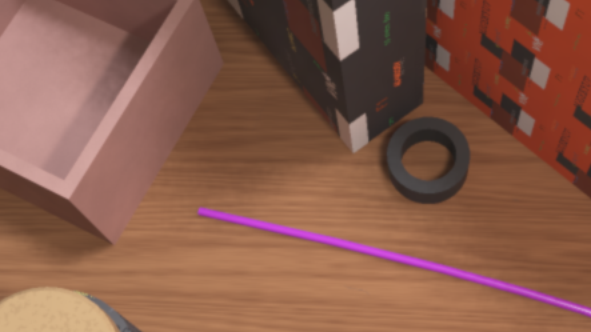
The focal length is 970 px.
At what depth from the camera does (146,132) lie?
21.62 inches

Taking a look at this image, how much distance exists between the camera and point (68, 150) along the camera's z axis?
598mm

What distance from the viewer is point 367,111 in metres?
0.541

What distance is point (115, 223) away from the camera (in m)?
0.563

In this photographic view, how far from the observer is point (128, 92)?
0.516 meters

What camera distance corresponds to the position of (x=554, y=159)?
55.1 centimetres

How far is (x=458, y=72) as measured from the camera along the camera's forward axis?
0.563 metres

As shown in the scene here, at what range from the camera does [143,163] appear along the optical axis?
1.848 feet
